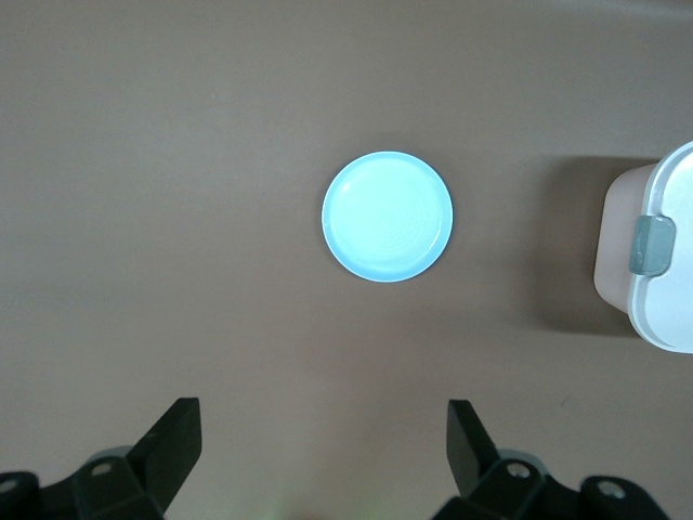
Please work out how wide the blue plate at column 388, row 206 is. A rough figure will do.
19 centimetres.
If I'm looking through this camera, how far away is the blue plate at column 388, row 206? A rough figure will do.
60 centimetres.
